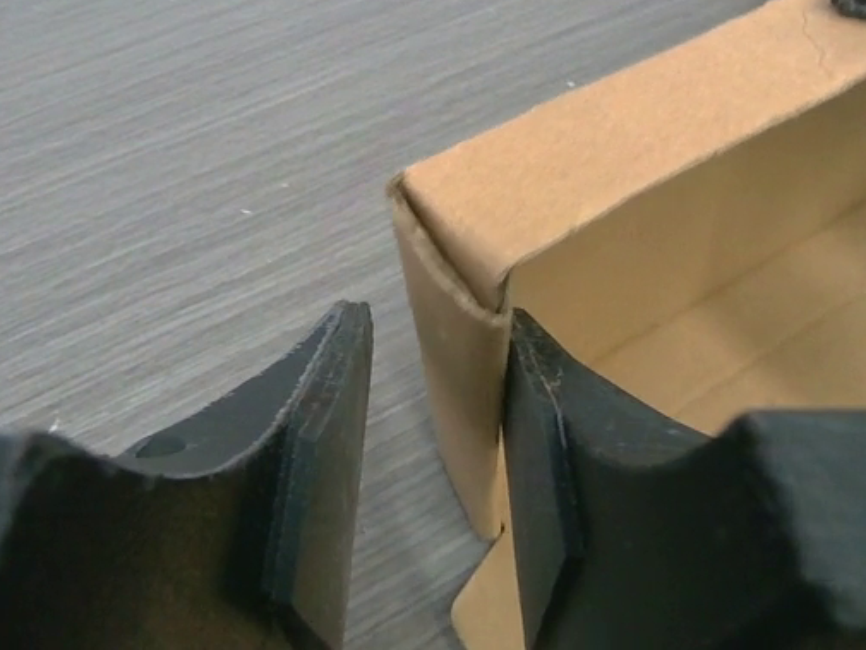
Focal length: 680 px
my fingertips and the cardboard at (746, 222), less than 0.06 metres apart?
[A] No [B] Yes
A
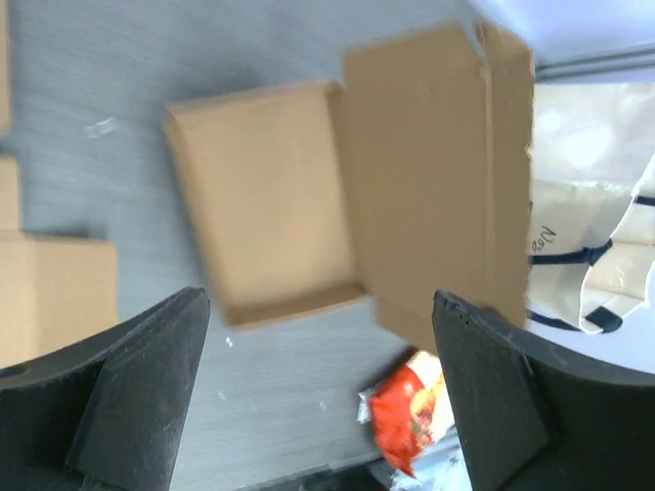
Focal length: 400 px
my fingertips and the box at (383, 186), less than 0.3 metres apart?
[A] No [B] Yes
B
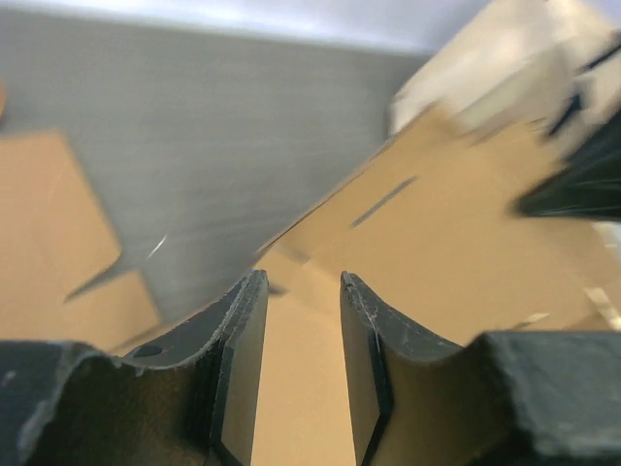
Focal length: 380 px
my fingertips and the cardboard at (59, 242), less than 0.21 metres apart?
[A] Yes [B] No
B
